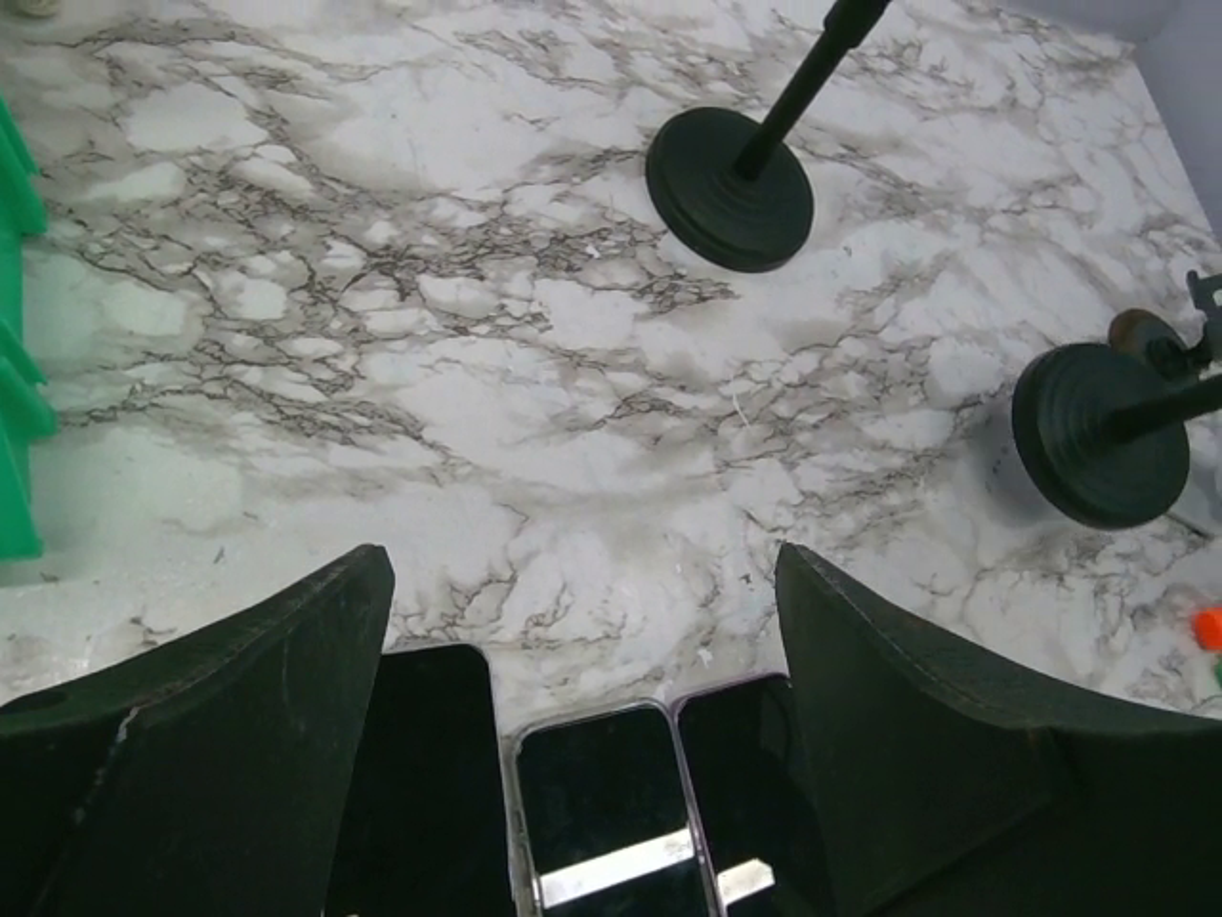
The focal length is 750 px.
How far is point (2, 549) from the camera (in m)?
0.244
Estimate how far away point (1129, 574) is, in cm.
49.3
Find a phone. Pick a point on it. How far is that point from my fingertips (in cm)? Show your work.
Where the fingertips would meet: at (583, 563), depth ≈ 14.9 cm
Phone: at (600, 782), depth ≈ 31.1 cm
Ahead = object depth - fingertip depth = 31.1 - 14.9 = 16.2 cm
Right of the fingertips ≈ 0.0 cm
Down from the fingertips ≈ 11.2 cm
Straight-line distance = √(ahead² + right² + down²) = √(16.2² + 0.0² + 11.2²) = 19.7 cm
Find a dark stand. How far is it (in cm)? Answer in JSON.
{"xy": [728, 182], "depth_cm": 44.2}
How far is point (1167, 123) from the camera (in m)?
0.747
